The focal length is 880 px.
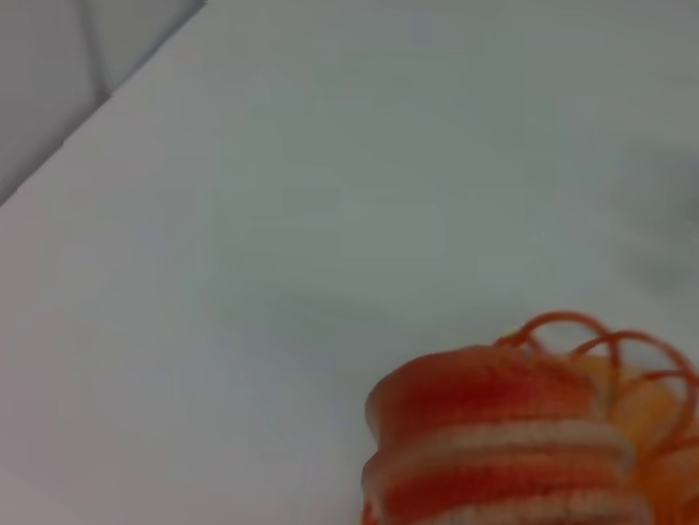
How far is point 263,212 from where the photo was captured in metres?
0.453

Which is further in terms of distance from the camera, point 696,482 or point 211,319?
point 211,319

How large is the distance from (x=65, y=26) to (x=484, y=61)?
0.240m

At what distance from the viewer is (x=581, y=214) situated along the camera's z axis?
45.1 centimetres

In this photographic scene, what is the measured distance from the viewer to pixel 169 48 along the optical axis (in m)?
0.536

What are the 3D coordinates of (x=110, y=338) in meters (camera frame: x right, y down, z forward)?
(-0.110, 0.035, 0.404)

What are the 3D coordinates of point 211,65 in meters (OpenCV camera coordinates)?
(-0.083, -0.119, 0.528)

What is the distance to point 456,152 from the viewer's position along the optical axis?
48.1 centimetres

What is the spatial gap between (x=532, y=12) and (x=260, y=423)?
32.9 centimetres

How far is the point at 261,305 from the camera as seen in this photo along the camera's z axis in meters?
0.416

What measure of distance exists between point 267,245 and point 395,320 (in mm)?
78

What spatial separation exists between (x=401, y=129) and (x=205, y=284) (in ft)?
0.485

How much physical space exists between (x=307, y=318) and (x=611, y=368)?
137 millimetres

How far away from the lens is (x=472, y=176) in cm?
46.9

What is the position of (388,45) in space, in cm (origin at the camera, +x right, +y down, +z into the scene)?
(2.4, -13.3, 54.0)

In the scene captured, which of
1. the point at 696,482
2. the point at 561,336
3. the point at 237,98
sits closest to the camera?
the point at 696,482

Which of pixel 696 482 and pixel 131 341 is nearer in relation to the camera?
pixel 696 482

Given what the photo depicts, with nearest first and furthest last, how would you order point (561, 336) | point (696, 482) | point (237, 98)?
point (696, 482), point (561, 336), point (237, 98)

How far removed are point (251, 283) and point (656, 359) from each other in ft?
0.619

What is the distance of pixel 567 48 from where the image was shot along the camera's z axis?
1.761 ft

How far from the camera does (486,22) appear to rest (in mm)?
553

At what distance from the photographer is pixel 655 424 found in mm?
352
